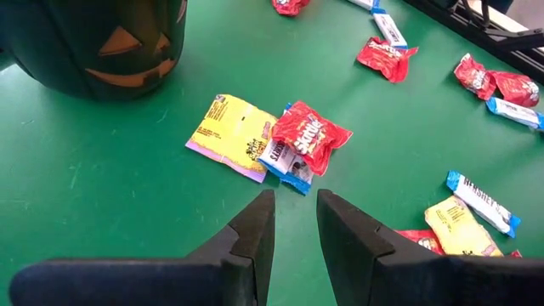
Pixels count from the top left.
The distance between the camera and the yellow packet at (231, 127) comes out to 28.4 centimeters.
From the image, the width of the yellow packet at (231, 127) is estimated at 7.0 centimeters.
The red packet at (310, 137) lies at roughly 28.4 centimeters from the camera.
